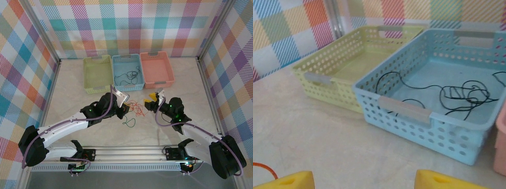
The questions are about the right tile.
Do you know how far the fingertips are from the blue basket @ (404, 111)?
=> 18.9 centimeters
